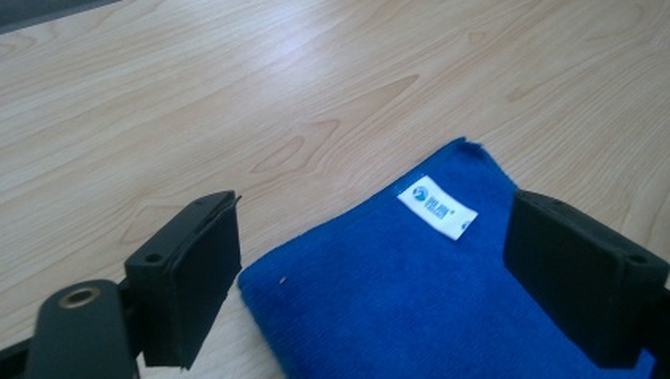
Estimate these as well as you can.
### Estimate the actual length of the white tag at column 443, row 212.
about 3.4 centimeters

